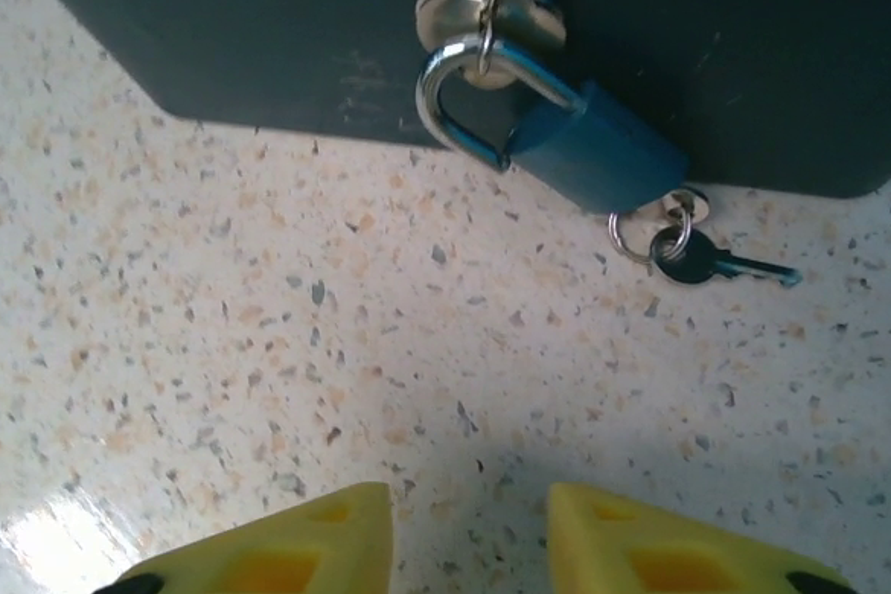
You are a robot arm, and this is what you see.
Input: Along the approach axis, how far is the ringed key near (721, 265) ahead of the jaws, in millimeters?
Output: 43 millimeters
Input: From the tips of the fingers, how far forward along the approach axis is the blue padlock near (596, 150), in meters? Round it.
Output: 0.03 meters
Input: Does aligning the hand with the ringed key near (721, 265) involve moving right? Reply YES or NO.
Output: YES
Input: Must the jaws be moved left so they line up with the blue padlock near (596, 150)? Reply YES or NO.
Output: NO
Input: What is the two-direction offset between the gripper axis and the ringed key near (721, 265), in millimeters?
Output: right 51 millimeters, up 24 millimeters
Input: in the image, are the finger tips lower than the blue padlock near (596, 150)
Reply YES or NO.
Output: YES
